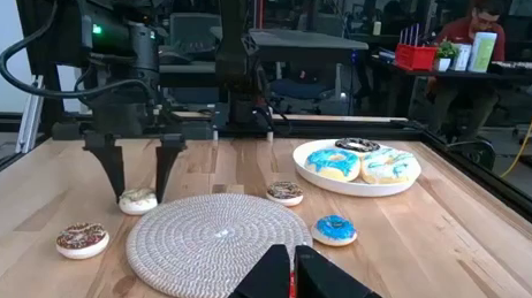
If the donut at <82, 241> had to go to where the cream plate at <356, 188> is, what would the move be in the camera's left/right, up/down and forward/back directions? Use cm. Round it.

right 31; up 6; forward 14

Does the donut measure over 8.5 centimeters across?

no

